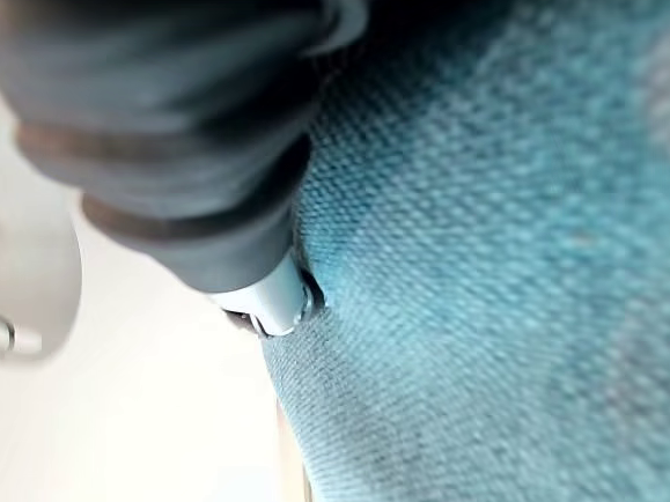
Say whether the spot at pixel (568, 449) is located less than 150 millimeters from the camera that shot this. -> yes
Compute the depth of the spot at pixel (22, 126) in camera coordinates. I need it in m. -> Somewhere near 0.066 meters.
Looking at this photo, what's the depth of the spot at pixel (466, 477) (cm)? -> Close to 8.9 centimeters.
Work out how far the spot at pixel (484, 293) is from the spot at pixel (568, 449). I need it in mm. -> Approximately 33 millimeters.
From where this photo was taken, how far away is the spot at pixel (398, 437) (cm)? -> Approximately 10.1 centimeters.
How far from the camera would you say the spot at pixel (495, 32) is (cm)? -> Approximately 6.1 centimeters.
